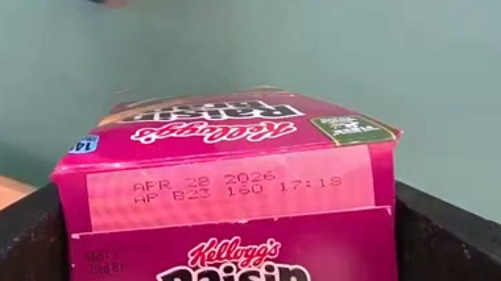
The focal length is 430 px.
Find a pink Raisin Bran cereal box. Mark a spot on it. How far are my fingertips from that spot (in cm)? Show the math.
Where the fingertips would meet: pixel (234, 194), depth ≈ 10.9 cm
Pink Raisin Bran cereal box: pixel (227, 239), depth ≈ 8.4 cm
Forward = object depth - fingertip depth = 8.4 - 10.9 = -2.5 cm
Right of the fingertips ≈ -0.4 cm
Down from the fingertips ≈ 0.5 cm
Straight-line distance = √(forward² + right² + down²) = √((-2.5)² + (-0.4)² + 0.5²) = 2.6 cm
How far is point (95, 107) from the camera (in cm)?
26.5
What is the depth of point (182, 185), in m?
0.09
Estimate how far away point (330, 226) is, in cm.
8.6
